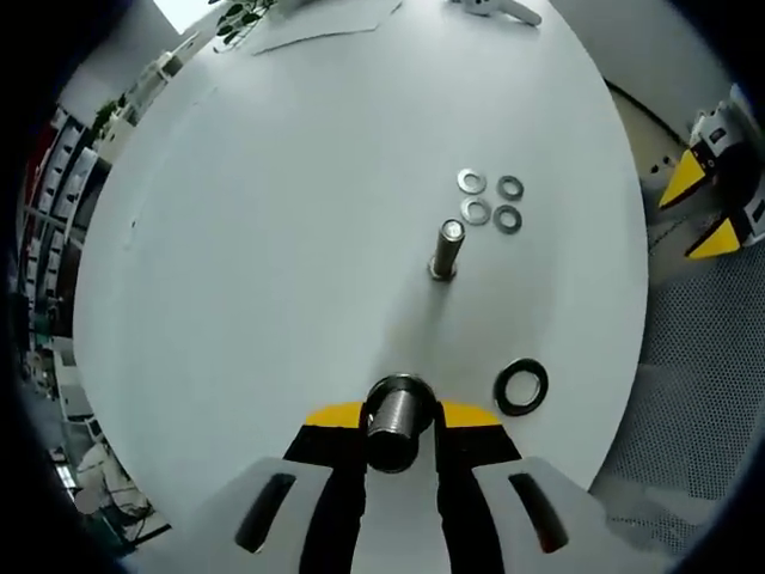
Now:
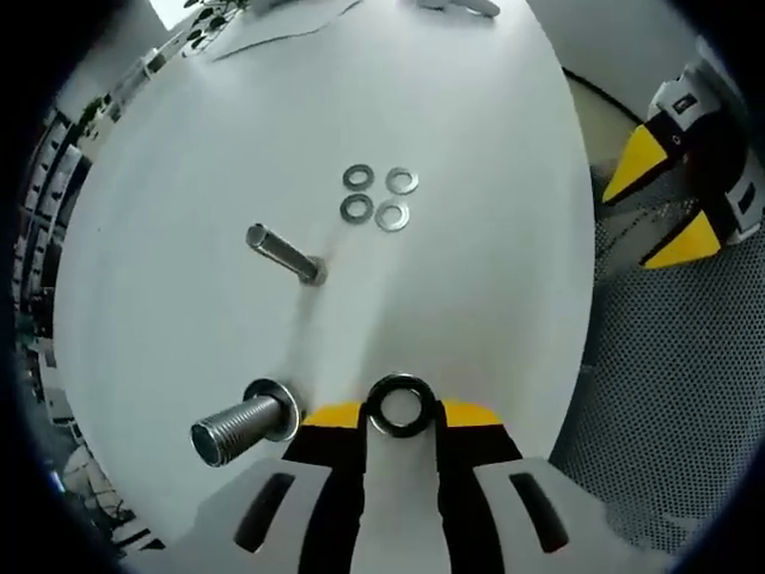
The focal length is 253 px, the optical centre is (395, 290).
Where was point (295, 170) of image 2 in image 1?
[405, 165]
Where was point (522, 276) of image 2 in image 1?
[603, 271]
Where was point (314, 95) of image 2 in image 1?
[402, 93]
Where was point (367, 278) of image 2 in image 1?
[493, 270]
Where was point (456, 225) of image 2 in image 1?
[555, 227]
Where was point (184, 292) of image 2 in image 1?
[274, 285]
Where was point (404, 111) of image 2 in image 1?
[495, 120]
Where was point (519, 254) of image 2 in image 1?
[599, 252]
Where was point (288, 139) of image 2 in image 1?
[387, 133]
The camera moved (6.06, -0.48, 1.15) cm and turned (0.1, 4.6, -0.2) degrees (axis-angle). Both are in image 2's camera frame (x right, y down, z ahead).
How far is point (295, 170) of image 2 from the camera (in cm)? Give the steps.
In image 1: (405, 165)
Lens distortion: too large to triangulate
Estimated depth ≈ 14.5 cm
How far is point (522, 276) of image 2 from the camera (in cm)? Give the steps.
In image 1: (603, 271)
Lens distortion: too large to triangulate
Estimated depth ≈ 13.0 cm
